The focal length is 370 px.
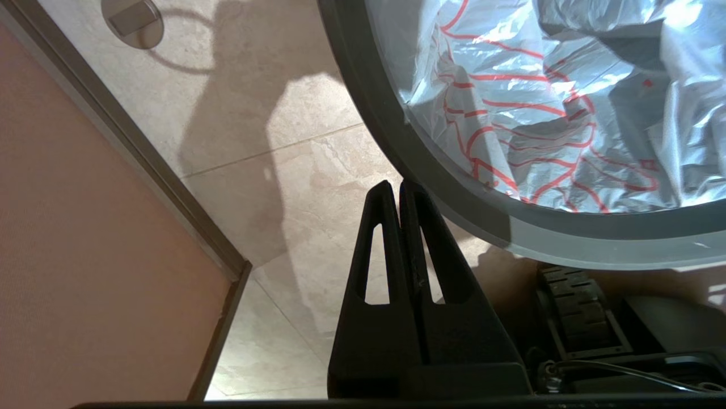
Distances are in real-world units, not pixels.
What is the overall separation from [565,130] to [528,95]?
3.0cm

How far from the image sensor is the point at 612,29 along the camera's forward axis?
0.187 m

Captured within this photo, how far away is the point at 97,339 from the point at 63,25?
0.321 meters

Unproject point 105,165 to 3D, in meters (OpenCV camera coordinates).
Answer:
(-0.282, -0.048, 0.403)

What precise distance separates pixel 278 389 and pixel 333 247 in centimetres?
51.2

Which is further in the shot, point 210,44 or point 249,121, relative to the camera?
point 249,121

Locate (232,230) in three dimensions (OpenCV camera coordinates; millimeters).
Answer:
(-198, 32, 562)

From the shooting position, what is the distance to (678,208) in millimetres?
161

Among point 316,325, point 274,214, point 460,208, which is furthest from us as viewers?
point 316,325

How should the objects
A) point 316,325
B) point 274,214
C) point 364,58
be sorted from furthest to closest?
point 316,325 > point 274,214 > point 364,58

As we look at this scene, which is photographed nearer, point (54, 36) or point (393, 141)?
point (393, 141)

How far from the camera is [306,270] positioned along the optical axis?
614 millimetres

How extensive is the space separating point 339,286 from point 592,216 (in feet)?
1.666

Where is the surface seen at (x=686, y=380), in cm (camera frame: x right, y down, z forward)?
(34.5, 18.1, 38.9)

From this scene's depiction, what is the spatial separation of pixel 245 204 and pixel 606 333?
0.508 m

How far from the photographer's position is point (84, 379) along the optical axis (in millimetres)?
331

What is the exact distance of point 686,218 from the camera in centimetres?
15.6

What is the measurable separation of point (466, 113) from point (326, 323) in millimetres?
597

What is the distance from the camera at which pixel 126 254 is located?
403 mm

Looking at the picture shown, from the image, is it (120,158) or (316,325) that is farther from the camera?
(316,325)

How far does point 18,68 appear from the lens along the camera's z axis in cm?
33.9

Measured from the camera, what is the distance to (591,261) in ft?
0.527

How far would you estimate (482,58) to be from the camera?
0.213m
